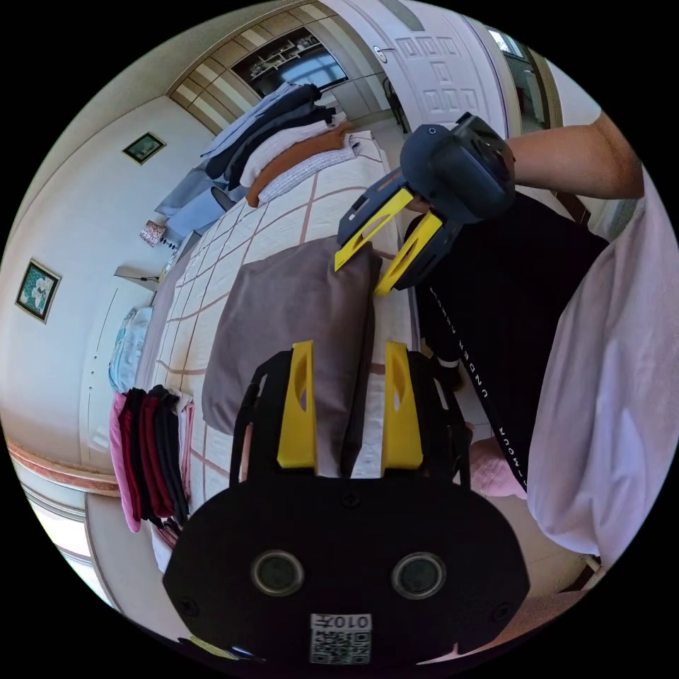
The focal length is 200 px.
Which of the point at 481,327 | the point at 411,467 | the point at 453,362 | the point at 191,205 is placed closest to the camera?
the point at 411,467

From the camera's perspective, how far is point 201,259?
0.72m

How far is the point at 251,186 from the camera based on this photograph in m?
0.48

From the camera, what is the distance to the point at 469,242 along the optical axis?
0.851 ft

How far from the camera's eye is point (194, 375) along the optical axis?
420 millimetres

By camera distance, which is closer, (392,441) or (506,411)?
(392,441)

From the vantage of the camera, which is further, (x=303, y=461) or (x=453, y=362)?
(x=453, y=362)

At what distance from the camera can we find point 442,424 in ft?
0.23

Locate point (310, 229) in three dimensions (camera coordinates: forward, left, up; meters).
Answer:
(0.358, 0.064, 0.238)

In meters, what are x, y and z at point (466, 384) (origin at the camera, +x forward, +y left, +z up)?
(0.659, -0.474, -0.142)

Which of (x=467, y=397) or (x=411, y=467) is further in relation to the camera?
(x=467, y=397)

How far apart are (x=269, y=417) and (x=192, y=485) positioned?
51.7 centimetres

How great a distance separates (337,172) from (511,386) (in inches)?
23.42

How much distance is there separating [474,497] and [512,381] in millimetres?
232

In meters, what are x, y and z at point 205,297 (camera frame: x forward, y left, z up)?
(0.532, 0.436, 0.158)

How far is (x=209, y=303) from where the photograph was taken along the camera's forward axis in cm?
49.7

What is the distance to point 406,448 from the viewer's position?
0.212ft

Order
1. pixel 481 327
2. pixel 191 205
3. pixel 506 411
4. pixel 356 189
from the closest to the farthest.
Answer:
pixel 506 411 → pixel 481 327 → pixel 356 189 → pixel 191 205

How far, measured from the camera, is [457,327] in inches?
10.99

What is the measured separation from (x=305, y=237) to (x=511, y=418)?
0.46 m

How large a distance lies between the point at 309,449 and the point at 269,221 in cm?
59.4

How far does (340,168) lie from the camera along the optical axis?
40.1 centimetres

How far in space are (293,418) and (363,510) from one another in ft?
0.15
